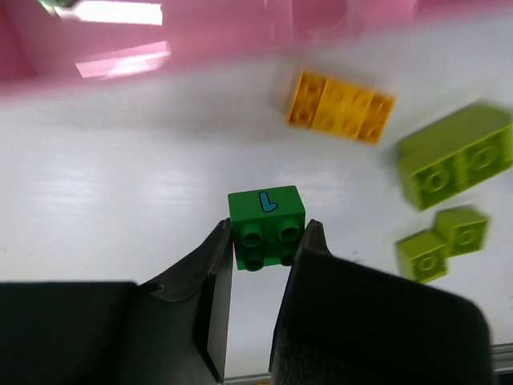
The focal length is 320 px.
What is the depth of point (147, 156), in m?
0.197
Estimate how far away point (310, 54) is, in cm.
18.7
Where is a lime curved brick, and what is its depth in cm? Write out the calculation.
Pixel: (462, 226)
Edges: (439, 235), (487, 225)
Span in the image = sqrt((487 - 439)^2 + (235 - 225)^2) = 49 px
True span: about 3.7 cm
Distance from the camera = focal length * true span / span in the image = 320 * 3.7 / 49 = 24.2 cm
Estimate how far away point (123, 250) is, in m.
0.223
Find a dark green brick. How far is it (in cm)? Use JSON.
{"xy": [266, 216], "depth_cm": 13.6}
